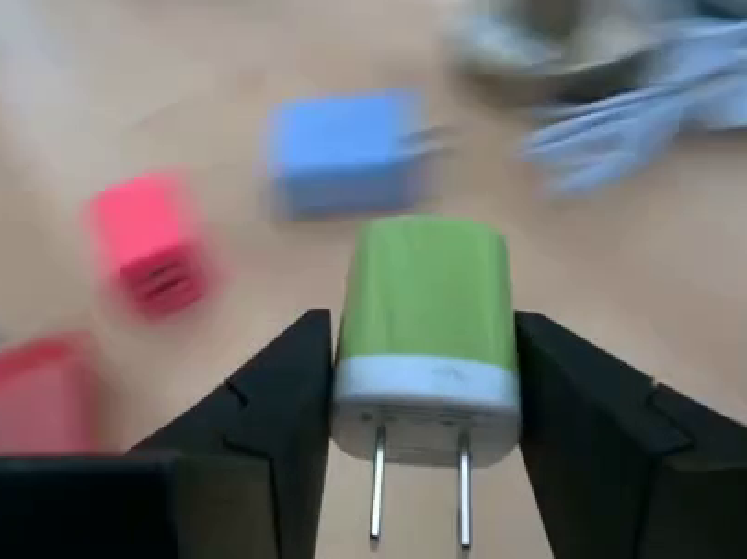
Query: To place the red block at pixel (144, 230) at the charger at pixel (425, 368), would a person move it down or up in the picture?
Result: Down
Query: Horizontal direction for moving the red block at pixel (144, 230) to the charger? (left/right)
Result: Right
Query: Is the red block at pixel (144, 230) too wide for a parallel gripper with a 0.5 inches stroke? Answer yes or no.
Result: Yes
